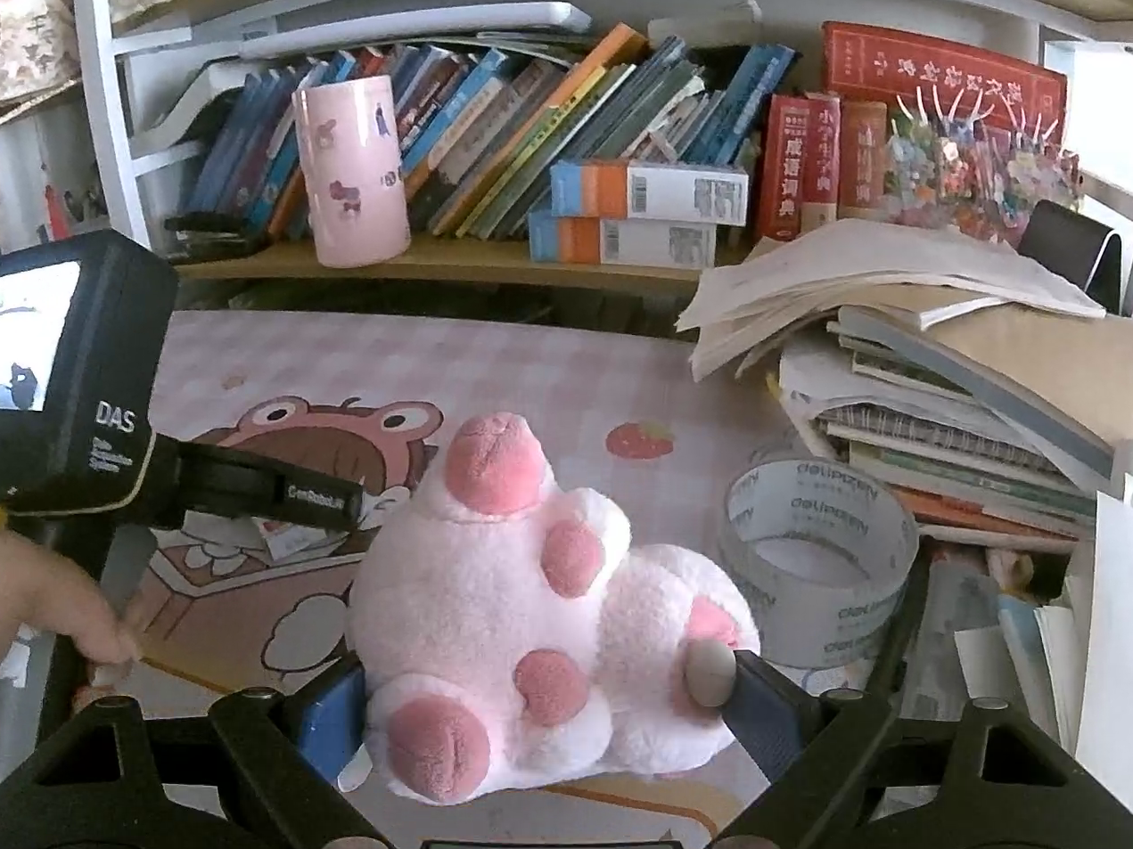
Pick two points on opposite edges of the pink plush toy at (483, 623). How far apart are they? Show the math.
Real size ≈ 7.8 cm
Edge pixels: (374, 541), (681, 772)
Size in pixels = √((681 - 374)² + (772 - 541)²) = 384 px
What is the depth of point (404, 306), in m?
0.586
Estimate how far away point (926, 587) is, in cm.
25.2
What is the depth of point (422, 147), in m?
0.529
